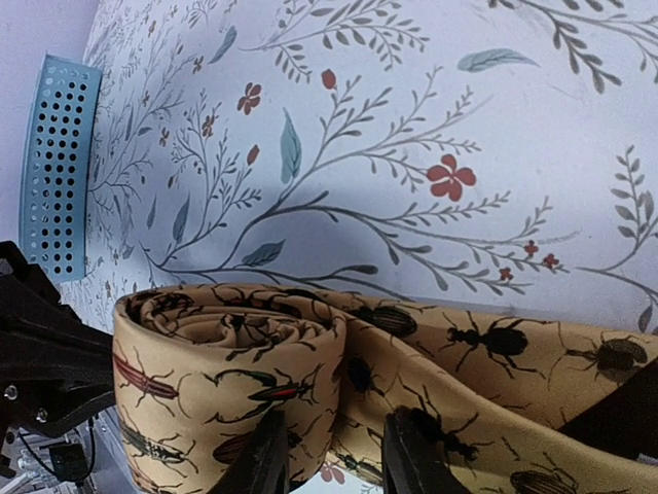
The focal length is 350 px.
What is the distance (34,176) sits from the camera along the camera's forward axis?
29.4 cm

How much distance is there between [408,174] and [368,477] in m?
0.11

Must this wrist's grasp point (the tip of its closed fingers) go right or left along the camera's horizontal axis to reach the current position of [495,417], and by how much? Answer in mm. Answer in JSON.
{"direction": "right", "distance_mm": 39}

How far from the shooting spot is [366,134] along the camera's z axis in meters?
0.12

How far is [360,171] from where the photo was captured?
0.384 feet

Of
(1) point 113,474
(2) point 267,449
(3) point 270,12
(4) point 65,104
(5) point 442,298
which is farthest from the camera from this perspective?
(1) point 113,474

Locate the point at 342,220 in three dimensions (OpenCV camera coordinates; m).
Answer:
(0.004, -0.008, 0.122)

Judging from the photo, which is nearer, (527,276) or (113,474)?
(527,276)

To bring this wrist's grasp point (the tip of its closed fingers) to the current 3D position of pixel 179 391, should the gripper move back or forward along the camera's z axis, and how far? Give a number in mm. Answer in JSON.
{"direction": "back", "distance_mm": 17}

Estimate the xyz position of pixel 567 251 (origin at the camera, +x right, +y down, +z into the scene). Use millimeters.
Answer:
(62, 2, 78)

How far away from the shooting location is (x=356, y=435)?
4.34 inches

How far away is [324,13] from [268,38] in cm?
3.4

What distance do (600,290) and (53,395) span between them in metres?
0.20

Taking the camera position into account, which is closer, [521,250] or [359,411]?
[521,250]

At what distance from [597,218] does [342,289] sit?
0.278 feet

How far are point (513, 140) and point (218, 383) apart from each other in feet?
0.33

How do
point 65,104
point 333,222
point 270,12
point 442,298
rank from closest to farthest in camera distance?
point 442,298
point 333,222
point 270,12
point 65,104

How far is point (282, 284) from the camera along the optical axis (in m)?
0.14

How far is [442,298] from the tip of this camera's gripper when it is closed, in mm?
49

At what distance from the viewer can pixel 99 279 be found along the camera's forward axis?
31.7 cm

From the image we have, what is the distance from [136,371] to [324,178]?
0.293 ft

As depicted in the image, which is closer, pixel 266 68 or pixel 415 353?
pixel 415 353

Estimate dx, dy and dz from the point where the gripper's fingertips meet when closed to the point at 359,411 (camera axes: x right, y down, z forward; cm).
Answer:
(0.8, 0.3, 1.4)

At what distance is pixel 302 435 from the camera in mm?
89

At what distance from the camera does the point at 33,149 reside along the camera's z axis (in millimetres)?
288

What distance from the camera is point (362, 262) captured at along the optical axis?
11.7 centimetres

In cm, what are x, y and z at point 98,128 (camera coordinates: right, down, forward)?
(-27.1, -13.6, 33.2)
